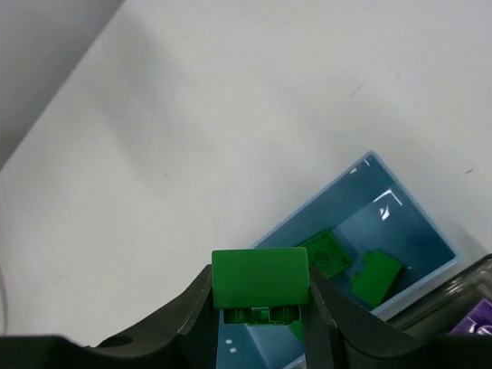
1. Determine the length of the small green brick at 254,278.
roughly 1.3 in
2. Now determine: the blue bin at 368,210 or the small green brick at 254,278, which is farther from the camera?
the blue bin
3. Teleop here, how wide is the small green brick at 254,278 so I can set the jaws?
roughly 0.7 in
